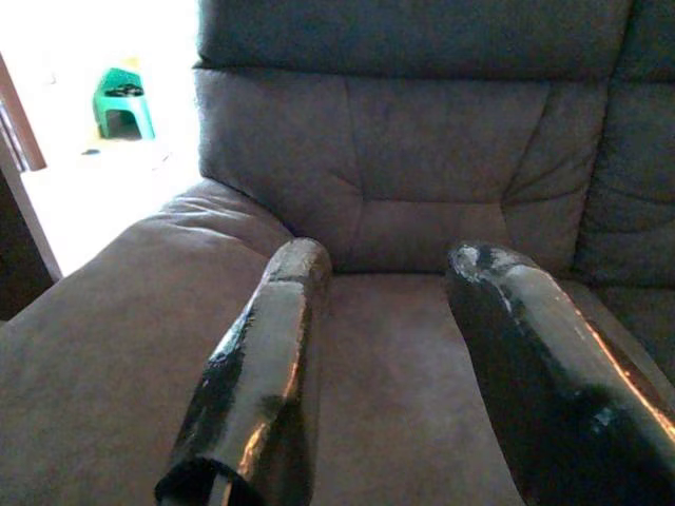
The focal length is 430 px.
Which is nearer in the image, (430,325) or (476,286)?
(476,286)

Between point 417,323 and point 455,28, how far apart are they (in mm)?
424

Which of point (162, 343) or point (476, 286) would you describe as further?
point (162, 343)

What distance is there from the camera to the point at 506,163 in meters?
0.677

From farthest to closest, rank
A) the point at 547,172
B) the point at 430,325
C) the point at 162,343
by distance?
the point at 547,172, the point at 430,325, the point at 162,343

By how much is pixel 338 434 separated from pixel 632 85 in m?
0.677

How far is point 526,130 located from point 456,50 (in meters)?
0.167

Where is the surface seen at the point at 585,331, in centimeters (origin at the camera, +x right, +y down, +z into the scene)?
(3.6, 1.3, 6.1)

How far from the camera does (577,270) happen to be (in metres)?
0.734

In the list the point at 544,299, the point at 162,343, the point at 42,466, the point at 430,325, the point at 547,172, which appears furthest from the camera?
the point at 547,172

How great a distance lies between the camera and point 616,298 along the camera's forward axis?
2.289 feet

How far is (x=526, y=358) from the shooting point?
0.062 m

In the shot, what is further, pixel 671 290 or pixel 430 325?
pixel 671 290

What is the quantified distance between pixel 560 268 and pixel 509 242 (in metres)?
0.109

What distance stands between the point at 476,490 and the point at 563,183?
0.499 m

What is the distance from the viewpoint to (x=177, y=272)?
0.494 meters

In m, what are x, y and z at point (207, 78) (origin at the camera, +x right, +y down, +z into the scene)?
(-0.209, -0.265, 0.688)

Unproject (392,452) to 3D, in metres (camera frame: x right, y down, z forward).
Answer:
(0.057, 0.214, 0.434)

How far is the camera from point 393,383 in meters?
0.502

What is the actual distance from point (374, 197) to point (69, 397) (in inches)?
18.97

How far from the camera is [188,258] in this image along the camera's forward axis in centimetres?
52.5

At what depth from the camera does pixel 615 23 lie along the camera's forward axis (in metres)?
0.624

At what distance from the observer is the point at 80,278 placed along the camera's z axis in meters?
0.476
